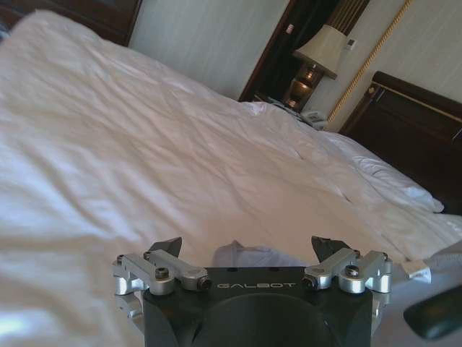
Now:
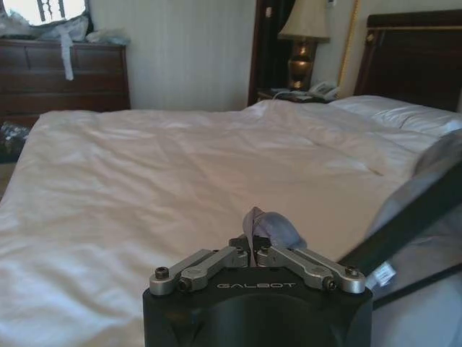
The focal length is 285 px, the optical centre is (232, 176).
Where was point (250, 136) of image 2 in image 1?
[246, 126]
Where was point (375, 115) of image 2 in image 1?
[354, 157]
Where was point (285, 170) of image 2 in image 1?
[275, 167]
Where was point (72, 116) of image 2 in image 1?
[75, 28]
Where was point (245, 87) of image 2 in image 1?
[241, 85]
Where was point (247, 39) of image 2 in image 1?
[260, 43]
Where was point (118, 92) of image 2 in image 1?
[118, 33]
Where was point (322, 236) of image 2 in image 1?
[302, 233]
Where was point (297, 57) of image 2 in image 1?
[302, 79]
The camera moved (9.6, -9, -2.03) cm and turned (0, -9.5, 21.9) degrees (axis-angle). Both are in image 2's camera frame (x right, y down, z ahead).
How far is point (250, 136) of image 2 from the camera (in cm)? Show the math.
Same point in image 1: (246, 126)
Lens distortion: small
Without the rotation = (246, 126) rotated by (0, 9.5, -21.9) degrees = (273, 115)
Disparity in x = 273 − 250 = 23 px
Pixels from centre = 273 − 232 = 41 px
Depth = (focal length × move right − pixels from centre × move ahead) ÷ disparity = (285 × 9.6 − 41 × (-2.03)) ÷ 23 = (2736 − (-83.23)) ÷ 23 = 2819.23 ÷ 23 = 122.6 cm
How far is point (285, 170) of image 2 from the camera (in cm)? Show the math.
Same point in image 1: (275, 167)
Lens distortion: small
Without the rotation = (275, 167) rotated by (0, 9.5, -21.9) degrees = (317, 142)
Disparity in x = 317 − 285 = 32 px
Pixels from centre = 317 − 232 = 85 px
Depth = (focal length × move right − pixels from centre × move ahead) ÷ disparity = (285 × 9.6 − 85 × (-2.03)) ÷ 32 = (2736 − (-172.55)) ÷ 32 = 2908.55 ÷ 32 = 90.9 cm
